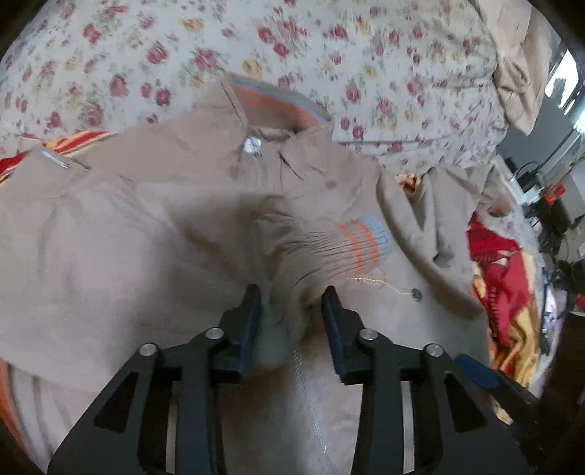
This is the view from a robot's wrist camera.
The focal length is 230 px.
Query: Estimate the distance from the camera to point (138,133). Answer in a sentence.
Result: From the viewpoint of this photo, point (138,133) is 17.9 centimeters away.
Query: Work out which of point (265,256) and point (129,165) is closer to the camera. Answer in a sentence.
Result: Looking at point (265,256) and point (129,165), what sits nearer the lens is point (265,256).
Query: How far does point (429,348) lie from the point of view of this shot? Answer in a sentence.
Result: Relative to the camera, point (429,348) sits at a depth of 6.4 centimeters.
Query: Roughly how far is point (265,256) from point (132,321) in the actual scene? Answer in a sentence.
Result: A string stretched from point (265,256) to point (132,321) would measure 9.3 centimeters.
Query: By how much does the camera's distance to point (226,246) exceed its distance to point (132,321)? Answer in a sentence.
Result: The depth offset of point (226,246) relative to point (132,321) is 5.1 centimeters.
Query: How far into the scene is point (244,244), counting from the camera? Answer in a sentence.
Result: The camera sees point (244,244) at a depth of 15.2 centimeters.
